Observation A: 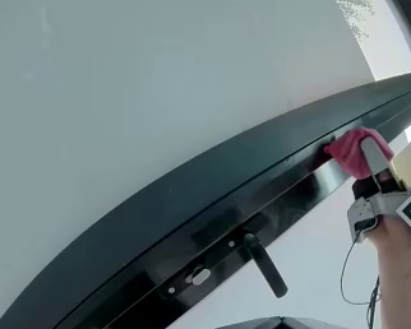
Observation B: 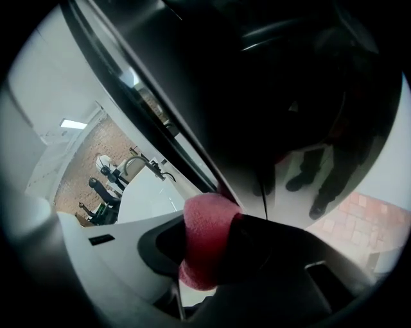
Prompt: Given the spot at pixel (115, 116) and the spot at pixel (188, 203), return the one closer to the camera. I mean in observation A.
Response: the spot at pixel (188, 203)

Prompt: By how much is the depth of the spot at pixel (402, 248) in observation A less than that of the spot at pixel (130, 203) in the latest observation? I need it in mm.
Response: 679 millimeters

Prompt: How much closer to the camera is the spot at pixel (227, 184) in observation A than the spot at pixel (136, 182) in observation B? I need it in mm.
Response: 853 millimeters

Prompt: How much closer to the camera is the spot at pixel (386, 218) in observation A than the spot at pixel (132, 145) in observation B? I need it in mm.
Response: 2552 millimeters

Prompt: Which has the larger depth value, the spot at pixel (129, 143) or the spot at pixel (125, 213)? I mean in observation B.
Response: the spot at pixel (129, 143)

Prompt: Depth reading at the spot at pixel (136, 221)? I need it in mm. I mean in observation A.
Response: 250 millimeters

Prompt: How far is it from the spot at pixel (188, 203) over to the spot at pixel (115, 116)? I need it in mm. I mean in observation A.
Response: 196 millimeters

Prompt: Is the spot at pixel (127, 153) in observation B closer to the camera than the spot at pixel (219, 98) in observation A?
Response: nope

